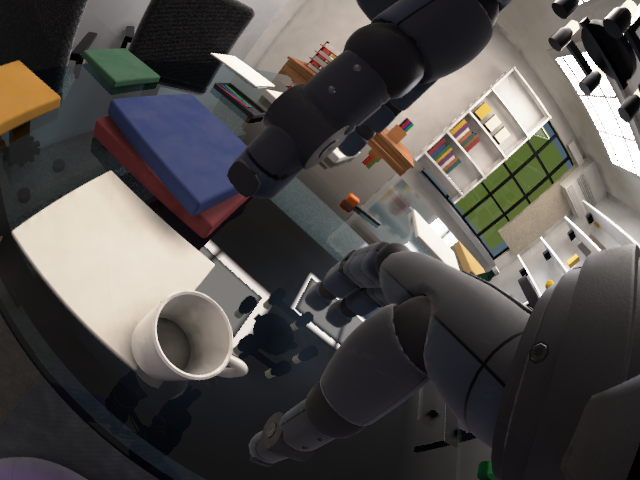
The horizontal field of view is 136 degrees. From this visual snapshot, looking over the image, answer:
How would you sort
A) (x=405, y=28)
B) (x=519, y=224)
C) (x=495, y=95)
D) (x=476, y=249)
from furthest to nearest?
1. (x=476, y=249)
2. (x=519, y=224)
3. (x=495, y=95)
4. (x=405, y=28)

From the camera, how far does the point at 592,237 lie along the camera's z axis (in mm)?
2275

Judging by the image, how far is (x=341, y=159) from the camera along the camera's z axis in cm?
94.4

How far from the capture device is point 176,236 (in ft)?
1.07

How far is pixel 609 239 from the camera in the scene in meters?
2.09

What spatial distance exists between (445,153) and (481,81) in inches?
48.00

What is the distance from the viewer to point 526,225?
131.45 inches

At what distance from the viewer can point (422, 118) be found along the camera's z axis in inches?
126.96

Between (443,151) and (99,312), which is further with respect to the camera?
(443,151)

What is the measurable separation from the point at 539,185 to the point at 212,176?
4.49 metres

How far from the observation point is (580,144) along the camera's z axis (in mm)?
2497

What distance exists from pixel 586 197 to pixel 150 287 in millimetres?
4894

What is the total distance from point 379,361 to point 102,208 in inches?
14.33

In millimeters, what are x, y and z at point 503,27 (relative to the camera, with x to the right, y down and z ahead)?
(2365, -2739, 2104)

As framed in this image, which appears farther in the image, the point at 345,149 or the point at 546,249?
the point at 546,249

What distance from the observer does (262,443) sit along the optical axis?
0.275 feet

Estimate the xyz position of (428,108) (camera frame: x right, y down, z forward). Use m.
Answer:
(1.466, -1.777, 3.133)

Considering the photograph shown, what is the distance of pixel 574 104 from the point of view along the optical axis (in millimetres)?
1989

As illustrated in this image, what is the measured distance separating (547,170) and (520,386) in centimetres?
484.4

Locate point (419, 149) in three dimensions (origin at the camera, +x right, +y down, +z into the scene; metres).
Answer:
(1.392, -1.266, 3.441)

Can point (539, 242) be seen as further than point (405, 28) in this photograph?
Yes

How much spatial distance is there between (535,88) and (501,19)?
1.08 m

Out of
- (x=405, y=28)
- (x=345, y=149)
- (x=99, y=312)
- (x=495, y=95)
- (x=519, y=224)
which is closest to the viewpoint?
(x=405, y=28)
